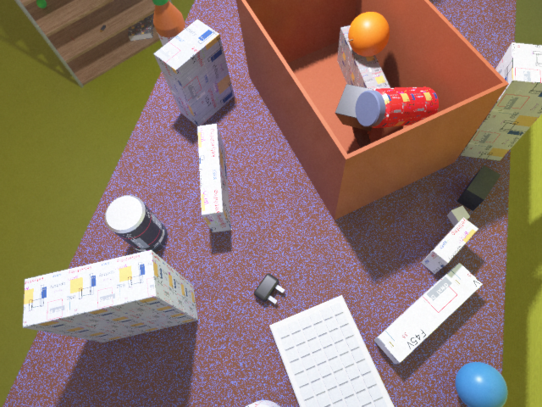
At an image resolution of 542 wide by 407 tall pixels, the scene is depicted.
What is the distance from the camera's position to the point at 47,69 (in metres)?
2.06

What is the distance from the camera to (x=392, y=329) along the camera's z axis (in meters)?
0.60

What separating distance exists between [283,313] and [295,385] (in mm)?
112

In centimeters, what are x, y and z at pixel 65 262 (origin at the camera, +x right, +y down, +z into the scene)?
(-83.9, 24.0, 161.7)

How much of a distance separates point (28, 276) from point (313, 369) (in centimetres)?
144.5

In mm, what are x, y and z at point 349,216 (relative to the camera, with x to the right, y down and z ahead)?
(144, 24, 726)

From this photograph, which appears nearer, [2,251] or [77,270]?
[77,270]

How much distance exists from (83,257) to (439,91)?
709mm

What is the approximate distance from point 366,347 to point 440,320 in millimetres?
121

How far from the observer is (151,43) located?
2068mm

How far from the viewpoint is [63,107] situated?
1950 millimetres

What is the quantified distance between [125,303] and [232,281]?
24.1 centimetres

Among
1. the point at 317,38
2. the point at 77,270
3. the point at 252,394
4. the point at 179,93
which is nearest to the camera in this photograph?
the point at 77,270

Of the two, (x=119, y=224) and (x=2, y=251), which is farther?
(x=2, y=251)

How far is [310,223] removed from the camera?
0.73 m

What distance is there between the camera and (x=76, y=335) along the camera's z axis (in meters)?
0.57

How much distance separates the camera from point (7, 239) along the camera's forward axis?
66.10 inches

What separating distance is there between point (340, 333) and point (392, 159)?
0.28 metres

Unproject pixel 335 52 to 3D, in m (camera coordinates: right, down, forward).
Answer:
(0.145, -0.338, 0.884)

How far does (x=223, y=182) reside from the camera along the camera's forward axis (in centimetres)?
71.7

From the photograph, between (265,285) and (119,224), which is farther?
(265,285)

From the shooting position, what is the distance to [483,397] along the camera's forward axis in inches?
21.22

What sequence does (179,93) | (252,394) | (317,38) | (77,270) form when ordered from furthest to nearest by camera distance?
(317,38)
(179,93)
(252,394)
(77,270)
